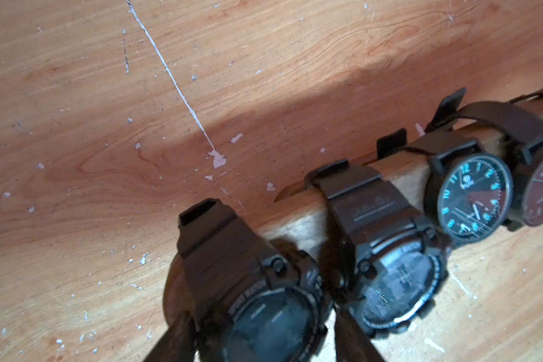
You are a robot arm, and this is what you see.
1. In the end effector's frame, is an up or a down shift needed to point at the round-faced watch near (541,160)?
Up
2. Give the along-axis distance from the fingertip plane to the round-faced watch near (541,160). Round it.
4 centimetres
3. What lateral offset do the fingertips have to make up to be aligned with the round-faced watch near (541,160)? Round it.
Right by 13 centimetres
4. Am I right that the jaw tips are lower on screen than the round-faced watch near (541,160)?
Yes
